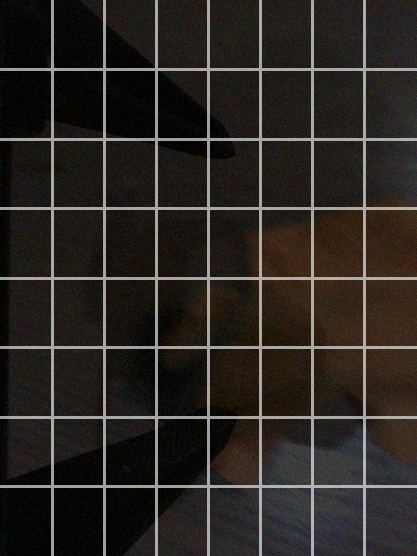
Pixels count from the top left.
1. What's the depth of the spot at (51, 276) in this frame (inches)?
around 9.9 inches
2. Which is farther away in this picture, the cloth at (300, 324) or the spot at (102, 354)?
the spot at (102, 354)
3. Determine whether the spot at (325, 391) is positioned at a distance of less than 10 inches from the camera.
yes
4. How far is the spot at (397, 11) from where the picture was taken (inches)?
around 8.2 inches
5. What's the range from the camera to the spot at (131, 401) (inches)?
around 8.5 inches
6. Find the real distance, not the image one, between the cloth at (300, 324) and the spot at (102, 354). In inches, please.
around 4.7 inches
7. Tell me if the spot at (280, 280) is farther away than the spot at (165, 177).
no
